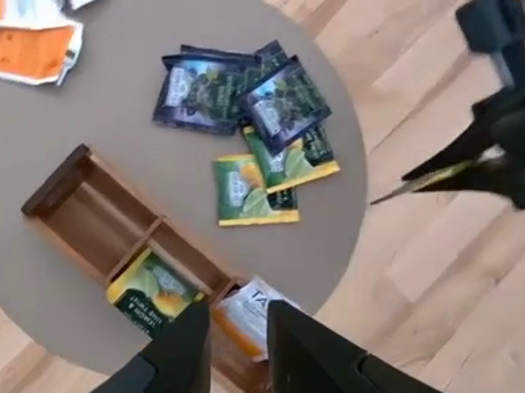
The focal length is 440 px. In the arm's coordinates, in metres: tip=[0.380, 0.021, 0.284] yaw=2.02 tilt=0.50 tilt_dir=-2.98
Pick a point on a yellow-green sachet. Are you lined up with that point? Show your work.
Yellow-green sachet: pixel (149, 289)
Where the gripper would land: (165, 310)
Offset right in the image: about -0.015 m
Offset up in the image: about 0.016 m
Image right, in the arm's axes = (cos(yaw), sin(yaw)) = (cos(2.02), sin(2.02)) = (-0.434, 0.901)
Image up, in the arm's axes = (-sin(yaw), cos(yaw)) = (-0.901, -0.434)
Move = offset right * image right + offset up * image up = -0.015 * (-0.434, 0.901) + 0.016 * (-0.901, -0.434) = (-0.008, -0.020) m
New position = tip + move = (0.380, 0.021) + (-0.008, -0.020) = (0.372, 0.001) m
Length of the move = sqrt((-0.008)^2 + (-0.020)^2) = 0.022 m
Lined up (within 0.02 m)? 0.022 >= 0.02, so no
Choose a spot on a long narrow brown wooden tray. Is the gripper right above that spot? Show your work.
Long narrow brown wooden tray: pixel (90, 217)
Where the gripper would land: (165, 310)
Offset right in the image: about -0.066 m
Offset up in the image: about 0.080 m
Image right, in the arm's axes = (cos(yaw), sin(yaw)) = (cos(2.02), sin(2.02)) = (-0.434, 0.901)
Image up, in the arm's axes = (-sin(yaw), cos(yaw)) = (-0.901, -0.434)
Move = offset right * image right + offset up * image up = -0.066 * (-0.434, 0.901) + 0.080 * (-0.901, -0.434) = (-0.043, -0.094) m
New position = tip + move = (0.380, 0.021) + (-0.043, -0.094) = (0.337, -0.073) m
Length of the move = sqrt((-0.043)^2 + (-0.094)^2) = 0.103 m
Lined up (within 0.02 m)? 0.103 >= 0.02, so no
